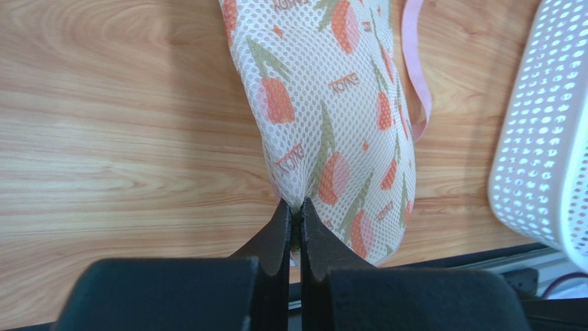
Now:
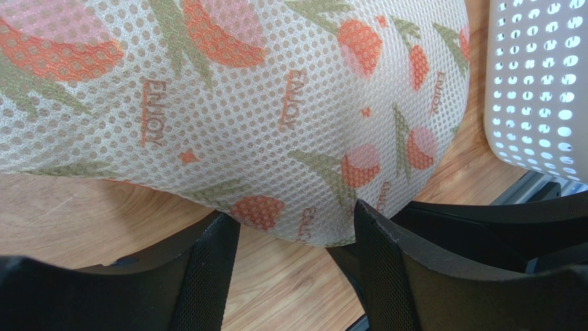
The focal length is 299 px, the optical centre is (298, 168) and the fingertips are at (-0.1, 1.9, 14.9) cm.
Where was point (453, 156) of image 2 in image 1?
[460, 192]
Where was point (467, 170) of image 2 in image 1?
[468, 210]
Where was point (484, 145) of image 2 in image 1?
[485, 200]
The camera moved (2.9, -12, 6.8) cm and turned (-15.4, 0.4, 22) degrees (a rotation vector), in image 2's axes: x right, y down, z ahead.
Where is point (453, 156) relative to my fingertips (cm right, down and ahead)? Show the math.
In image 1: (460, 192)
Lens distortion: small
Without the rotation = (460, 192) rotated by (15.4, -0.4, -22) degrees = (446, 48)
Parallax in y = 48 - 156 = -108 px
Pixels from centre = 48 - 168 = -120 px
Depth = (focal length × move down - pixels from centre × move ahead) / parallax = (299 × (-12) - (-120) × 6.8) / (-108) = (-3588 - (-816)) / (-108) = -2772 / (-108) = 25.7 cm
Right of the camera = (x - centre x) × depth / focal length = (453 - 298) × 25.7 / 299 = 13.3 cm
Down from the camera = (y - centre y) × depth / focal length = (156 - 168) × 25.7 / 299 = -1.0 cm
Offset = (right, down, depth) - fingertips = (13.3, -1.0, 25.7) - (-0.1, 1.9, 14.9) = (13.4, -2.9, 10.8) cm
Between the fingers? no
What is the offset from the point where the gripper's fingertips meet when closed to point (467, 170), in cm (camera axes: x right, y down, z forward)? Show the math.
In image 1: (468, 210)
Lens distortion: small
Without the rotation = (468, 210) rotated by (15.4, -0.4, -22) degrees = (458, 63)
Parallax in y = 63 - 170 = -107 px
Pixels from centre = 63 - 168 = -105 px
Depth = (focal length × move down - pixels from centre × move ahead) / parallax = (299 × (-12) - (-105) × 6.8) / (-107) = (-3588 - (-714)) / (-107) = -2874 / (-107) = 26.9 cm
Right of the camera ≈ 15.4 cm
Down from the camera ≈ 0.2 cm
Offset = (right, down, depth) - fingertips = (15.4, 0.2, 26.9) - (-0.1, 1.9, 14.9) = (15.5, -1.7, 12.0) cm
Between the fingers? no
